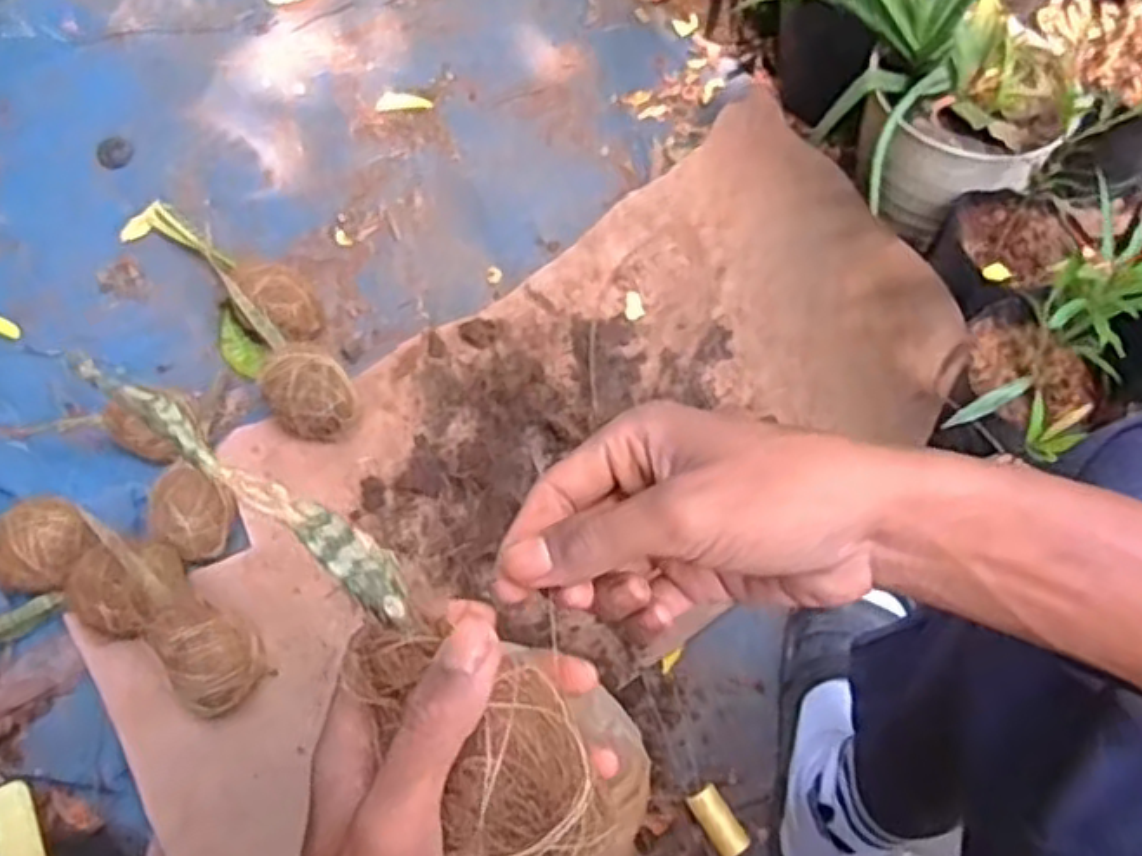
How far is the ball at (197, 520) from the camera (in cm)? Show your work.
Opposite edges: (150, 490), (231, 545)
True span ≈ 8.3 cm
Span in the image = √((231 − 150)² + (545 − 490)²) = 98 px
Focal length ≈ 1030 px
Depth = focal length × true span ÷ span in the image = 1030 × 8.3 ÷ 98 = 87.2 cm
